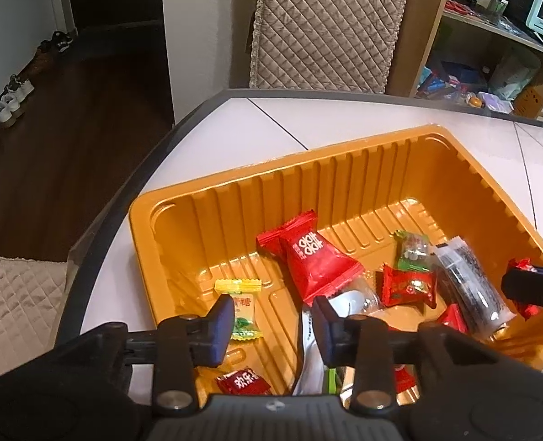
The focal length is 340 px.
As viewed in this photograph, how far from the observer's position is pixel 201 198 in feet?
0.703

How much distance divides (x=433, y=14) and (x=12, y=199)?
5.560 ft

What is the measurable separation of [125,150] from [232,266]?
1.314 meters

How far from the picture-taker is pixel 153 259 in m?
0.179

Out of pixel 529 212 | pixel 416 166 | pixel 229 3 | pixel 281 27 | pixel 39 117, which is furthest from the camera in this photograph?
pixel 39 117

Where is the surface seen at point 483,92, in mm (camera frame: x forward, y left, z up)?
(1046, -803, 488)

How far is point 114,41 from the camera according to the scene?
209.0 centimetres

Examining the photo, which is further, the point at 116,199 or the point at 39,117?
the point at 39,117

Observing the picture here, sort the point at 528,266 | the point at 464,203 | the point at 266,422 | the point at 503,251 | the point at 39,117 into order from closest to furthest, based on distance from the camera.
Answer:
the point at 266,422 < the point at 528,266 < the point at 503,251 < the point at 464,203 < the point at 39,117

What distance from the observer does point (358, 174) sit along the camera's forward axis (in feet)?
0.855

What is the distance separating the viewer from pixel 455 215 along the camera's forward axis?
0.276 m

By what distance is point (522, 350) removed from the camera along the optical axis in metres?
0.172

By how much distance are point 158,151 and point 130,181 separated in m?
0.047

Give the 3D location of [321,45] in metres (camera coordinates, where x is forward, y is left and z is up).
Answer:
(0.894, -0.145, 0.512)

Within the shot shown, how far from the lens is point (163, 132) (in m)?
1.448

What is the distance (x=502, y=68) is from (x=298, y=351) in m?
1.377

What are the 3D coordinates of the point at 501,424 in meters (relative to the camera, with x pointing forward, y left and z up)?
(0.044, -0.042, -0.038)

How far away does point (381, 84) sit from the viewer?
98.6 cm

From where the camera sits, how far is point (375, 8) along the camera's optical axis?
2.646ft

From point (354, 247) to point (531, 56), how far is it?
1.223 m

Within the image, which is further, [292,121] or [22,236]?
[22,236]

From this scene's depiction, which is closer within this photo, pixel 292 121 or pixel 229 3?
pixel 292 121

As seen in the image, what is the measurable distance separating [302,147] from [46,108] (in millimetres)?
1911
